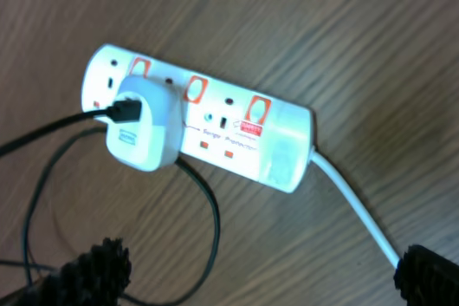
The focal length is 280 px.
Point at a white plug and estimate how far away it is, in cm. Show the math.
Location: (143, 141)
Edges: (136, 167), (157, 82)
Apparent size = √((157 - 136)² + (167 - 82)²) = 88 px
Physical size ≈ 6.5 cm
Distance from the camera = focal length × physical size / apparent size = 280 × 6.5 / 88 = 20.7 cm
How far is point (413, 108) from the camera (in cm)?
20.6
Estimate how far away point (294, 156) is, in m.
0.207
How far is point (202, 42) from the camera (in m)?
0.238
